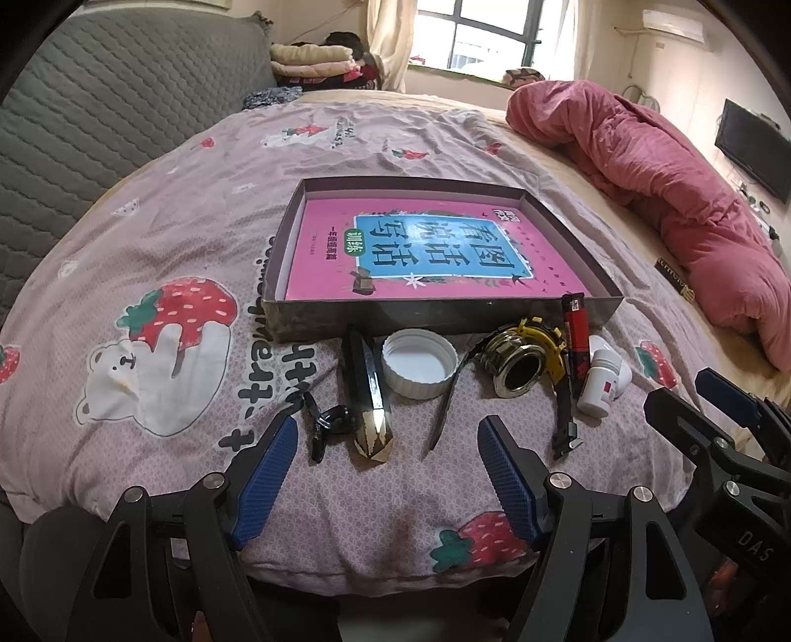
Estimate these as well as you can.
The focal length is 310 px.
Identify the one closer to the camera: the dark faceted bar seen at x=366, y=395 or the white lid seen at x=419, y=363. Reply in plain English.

In this photo, of the dark faceted bar seen at x=366, y=395 and the white lid seen at x=419, y=363, the one closer to the camera is the dark faceted bar.

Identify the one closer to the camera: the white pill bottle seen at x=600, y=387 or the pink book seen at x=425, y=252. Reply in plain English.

In this photo, of the white pill bottle seen at x=600, y=387 and the pink book seen at x=425, y=252, the one closer to the camera is the white pill bottle.

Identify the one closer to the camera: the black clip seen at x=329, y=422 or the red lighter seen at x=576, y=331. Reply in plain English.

In this photo, of the black clip seen at x=329, y=422 and the red lighter seen at x=576, y=331, the one closer to the camera is the black clip.

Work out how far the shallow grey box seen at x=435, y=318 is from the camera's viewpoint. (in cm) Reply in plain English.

Measured from the camera, the shallow grey box seen at x=435, y=318 is 20.9 centimeters away.

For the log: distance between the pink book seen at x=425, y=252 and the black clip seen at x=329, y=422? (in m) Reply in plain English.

The Euclidean distance from the pink book seen at x=425, y=252 to the black clip seen at x=329, y=422 measures 0.185 meters.

